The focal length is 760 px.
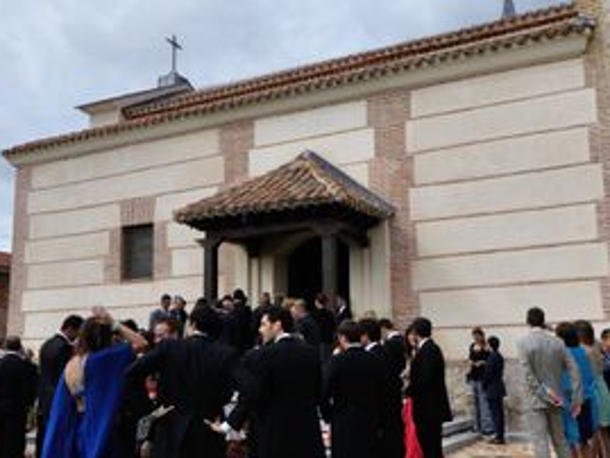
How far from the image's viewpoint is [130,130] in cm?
1725

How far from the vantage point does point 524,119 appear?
1333 cm

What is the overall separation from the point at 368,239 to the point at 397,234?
0.55 metres

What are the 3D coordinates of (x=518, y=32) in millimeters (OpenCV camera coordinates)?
(4005, -3698, 14367)

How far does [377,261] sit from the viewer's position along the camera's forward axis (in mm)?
14017

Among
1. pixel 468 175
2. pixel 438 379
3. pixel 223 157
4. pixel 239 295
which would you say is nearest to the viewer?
pixel 438 379

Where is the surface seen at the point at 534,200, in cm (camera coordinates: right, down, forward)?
(388, -49, 1300)

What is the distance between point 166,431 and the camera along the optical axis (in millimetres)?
4813

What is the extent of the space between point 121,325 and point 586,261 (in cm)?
872

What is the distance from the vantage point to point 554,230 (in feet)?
41.9

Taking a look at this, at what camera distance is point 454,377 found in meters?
13.2

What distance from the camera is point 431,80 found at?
1422 cm

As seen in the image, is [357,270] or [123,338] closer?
[123,338]

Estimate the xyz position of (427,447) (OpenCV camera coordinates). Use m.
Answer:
(1.10, 1.97, 6.96)

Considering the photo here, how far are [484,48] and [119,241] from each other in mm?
8932

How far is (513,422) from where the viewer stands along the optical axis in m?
12.4

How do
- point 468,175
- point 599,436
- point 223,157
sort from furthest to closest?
point 223,157
point 468,175
point 599,436

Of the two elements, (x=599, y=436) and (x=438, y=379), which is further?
(x=599, y=436)

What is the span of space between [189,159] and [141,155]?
1.34m

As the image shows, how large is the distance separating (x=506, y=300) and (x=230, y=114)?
702 centimetres

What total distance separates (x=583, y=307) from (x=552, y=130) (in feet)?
9.97

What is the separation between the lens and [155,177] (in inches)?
667

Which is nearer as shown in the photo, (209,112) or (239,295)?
(239,295)
